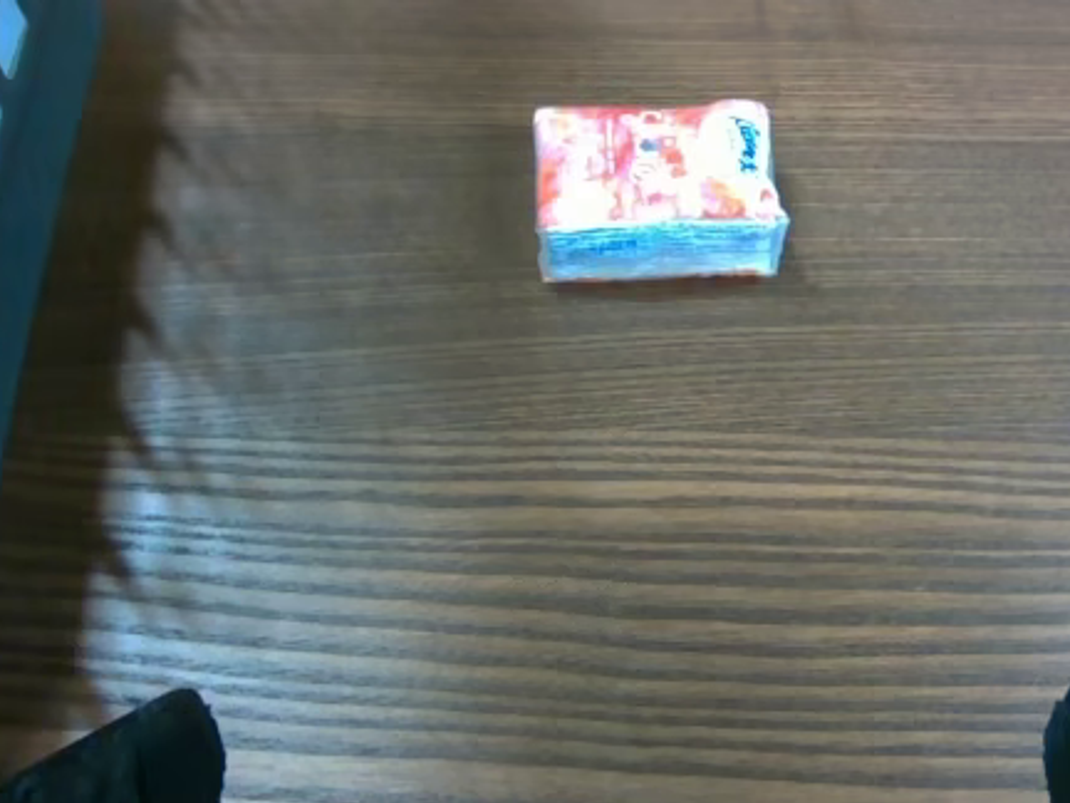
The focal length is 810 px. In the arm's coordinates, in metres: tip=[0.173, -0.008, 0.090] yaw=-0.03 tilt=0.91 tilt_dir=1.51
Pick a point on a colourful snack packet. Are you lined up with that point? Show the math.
Colourful snack packet: at (662, 209)
Where the gripper would land if lowered straight down: (616, 788)
Offset right in the picture ≈ 0.008 m
Offset up in the picture ≈ 0.154 m
Picture right, in the arm's axes = (cos(yaw), sin(yaw)) = (cos(-0.03), sin(-0.03)) = (1.000, -0.030)
Picture up, in the arm's axes = (-sin(yaw), cos(yaw)) = (0.030, 1.000)
Move = offset right × picture right + offset up × picture up = 0.008 × (1.000, -0.030) + 0.154 × (0.030, 1.000) = (0.013, 0.154) m
Target = tip + move = (0.173, -0.008) + (0.013, 0.154) = (0.186, 0.146) m
Length of the move = √(0.013² + 0.154²) = 0.155 m
Lined up (within 0.02 m)? 0.155 ≥ 0.02, so no
